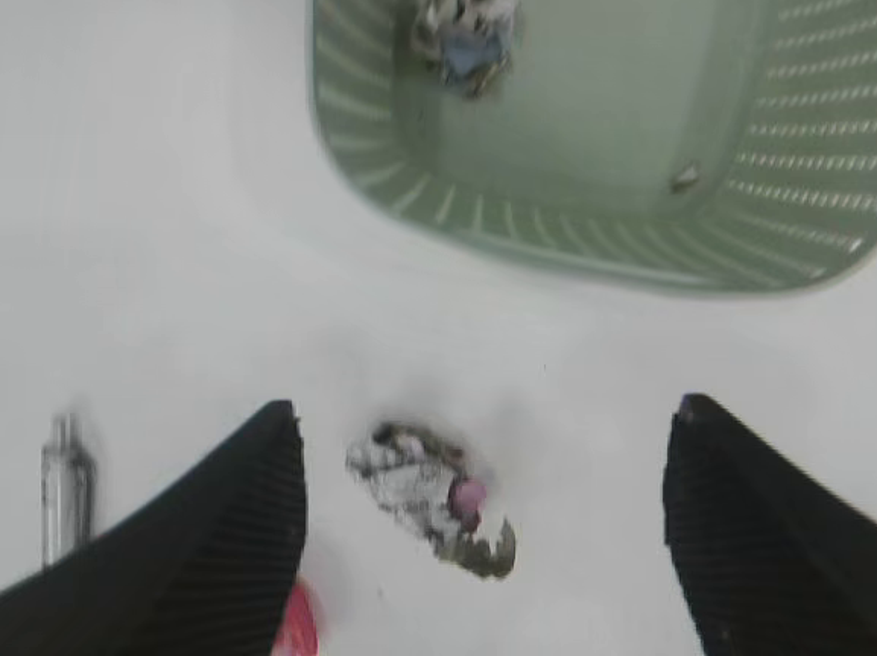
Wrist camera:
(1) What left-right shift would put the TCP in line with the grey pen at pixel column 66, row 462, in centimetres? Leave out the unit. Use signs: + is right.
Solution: -14.1
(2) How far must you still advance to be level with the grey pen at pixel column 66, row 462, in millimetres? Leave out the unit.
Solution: 111
